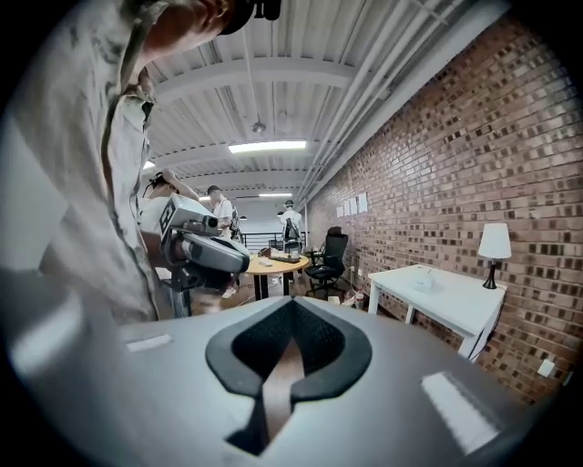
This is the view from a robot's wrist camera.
- depth at the point at 275,284: 264 cm
- the point at 393,230 depth (from camera): 136 cm
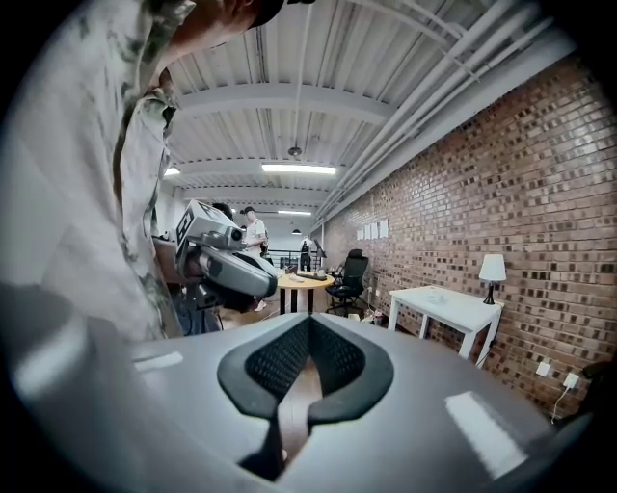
- depth at the point at 398,276: 188 cm
- the point at 242,285 depth (from camera): 14 cm
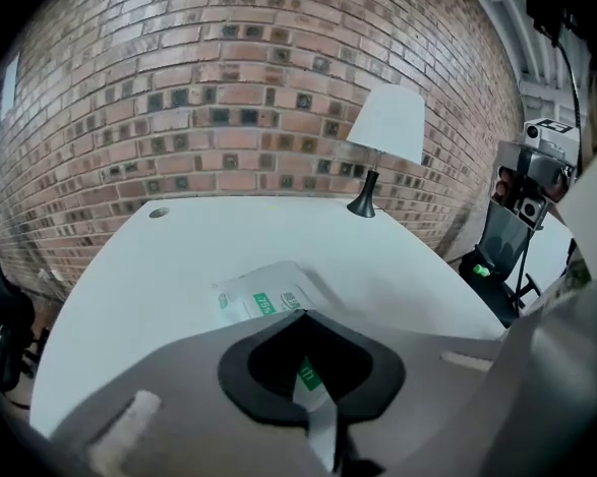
- depth at the point at 237,111: 32 cm
- the point at 281,213 depth (from camera): 40 cm
